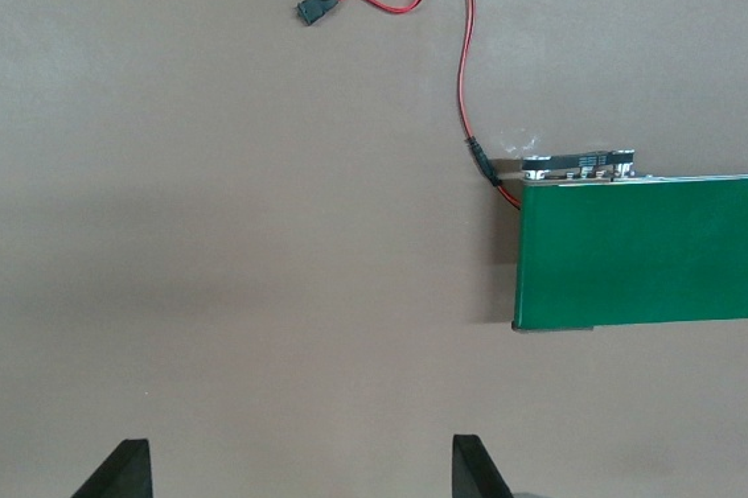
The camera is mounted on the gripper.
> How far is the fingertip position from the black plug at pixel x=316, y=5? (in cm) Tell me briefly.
Estimated at 44.0 centimeters.
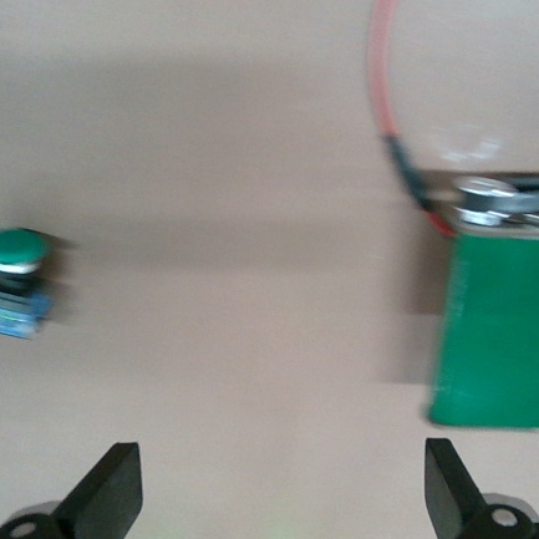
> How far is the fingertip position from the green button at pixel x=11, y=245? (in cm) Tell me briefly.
Estimated at 28.1 centimeters.
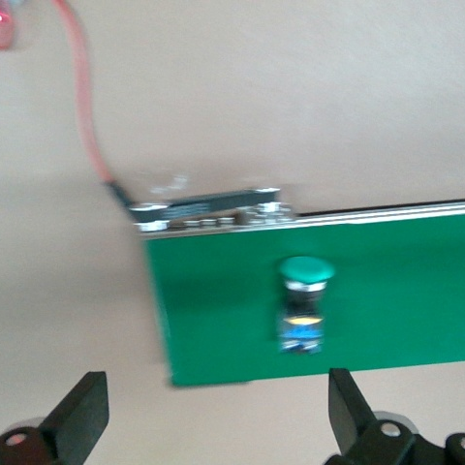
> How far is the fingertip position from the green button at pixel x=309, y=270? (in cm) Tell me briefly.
Estimated at 16.6 centimeters.
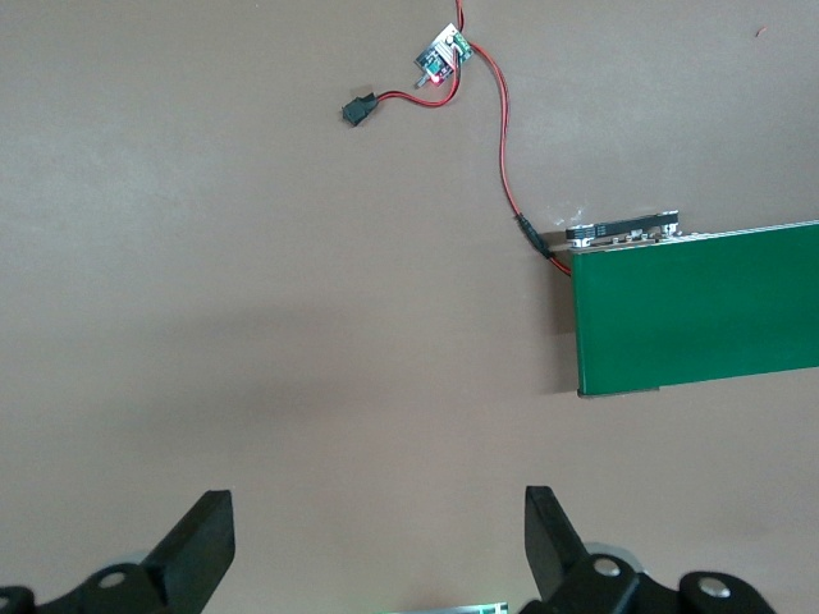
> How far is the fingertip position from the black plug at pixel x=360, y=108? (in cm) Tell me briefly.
Estimated at 44.1 centimeters.
